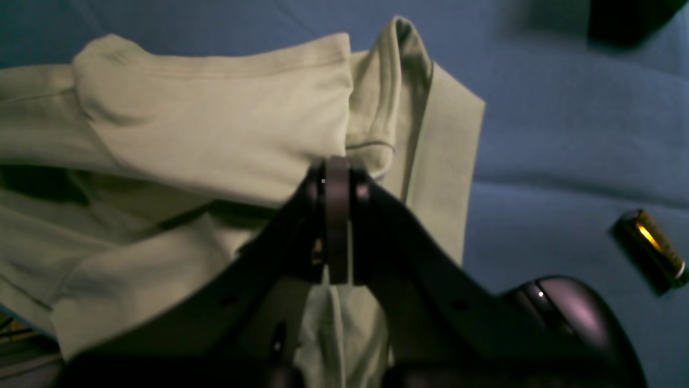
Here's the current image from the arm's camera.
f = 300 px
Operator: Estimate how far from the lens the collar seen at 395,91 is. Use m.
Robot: About 0.173 metres
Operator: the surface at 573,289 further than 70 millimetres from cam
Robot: Yes
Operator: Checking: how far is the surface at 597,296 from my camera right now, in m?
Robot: About 0.160 metres
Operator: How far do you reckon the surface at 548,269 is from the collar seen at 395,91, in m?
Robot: About 0.135 metres
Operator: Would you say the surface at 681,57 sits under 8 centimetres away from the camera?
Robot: No
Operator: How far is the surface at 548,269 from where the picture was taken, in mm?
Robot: About 168 millimetres
